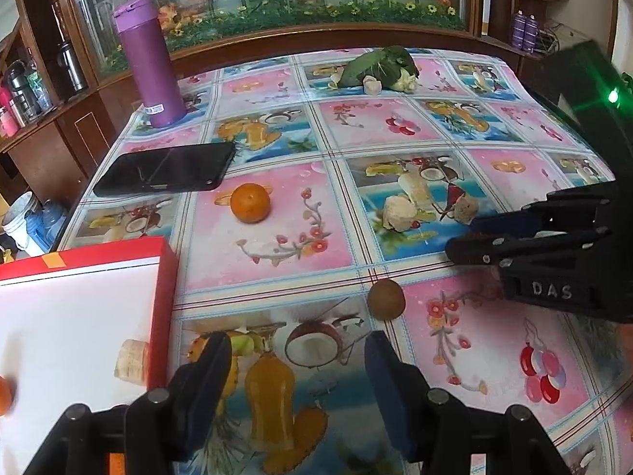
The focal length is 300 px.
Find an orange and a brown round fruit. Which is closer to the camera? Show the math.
Orange: pixel (250, 202), depth ≈ 22.4 cm
Brown round fruit: pixel (385, 298), depth ≈ 16.4 cm
Depths: 16.4 < 22.4
Closer to the camera: brown round fruit
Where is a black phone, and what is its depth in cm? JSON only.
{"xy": [166, 168], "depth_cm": 29.0}
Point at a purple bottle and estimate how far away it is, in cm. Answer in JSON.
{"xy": [150, 62], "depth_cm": 31.7}
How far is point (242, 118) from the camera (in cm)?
36.6
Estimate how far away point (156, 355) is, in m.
0.154
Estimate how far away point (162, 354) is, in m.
0.165
